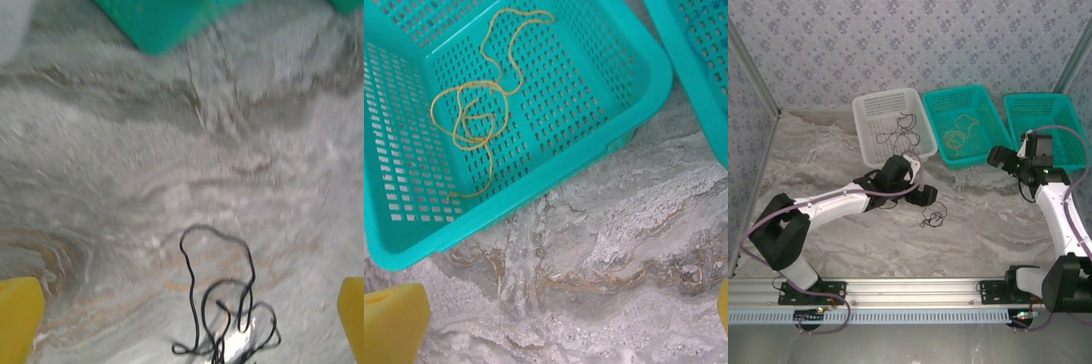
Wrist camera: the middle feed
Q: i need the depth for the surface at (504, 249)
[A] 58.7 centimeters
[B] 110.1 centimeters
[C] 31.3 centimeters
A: C
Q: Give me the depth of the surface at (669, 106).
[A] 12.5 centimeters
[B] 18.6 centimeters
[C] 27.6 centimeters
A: C
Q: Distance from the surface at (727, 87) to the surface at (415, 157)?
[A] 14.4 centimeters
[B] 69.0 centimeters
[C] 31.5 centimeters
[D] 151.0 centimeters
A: C
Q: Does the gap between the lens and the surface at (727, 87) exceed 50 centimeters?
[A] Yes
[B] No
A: B
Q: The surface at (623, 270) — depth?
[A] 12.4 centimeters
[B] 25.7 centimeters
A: B
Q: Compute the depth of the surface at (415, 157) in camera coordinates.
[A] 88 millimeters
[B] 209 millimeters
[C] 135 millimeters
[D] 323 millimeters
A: D
